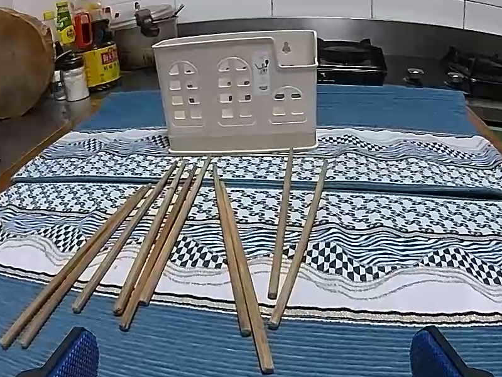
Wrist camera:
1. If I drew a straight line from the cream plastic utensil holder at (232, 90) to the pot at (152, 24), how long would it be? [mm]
642
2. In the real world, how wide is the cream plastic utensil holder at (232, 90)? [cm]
18.8
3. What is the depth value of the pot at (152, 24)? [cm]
90.7
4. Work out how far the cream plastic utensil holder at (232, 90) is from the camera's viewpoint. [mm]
436
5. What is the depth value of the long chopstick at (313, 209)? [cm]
35.8
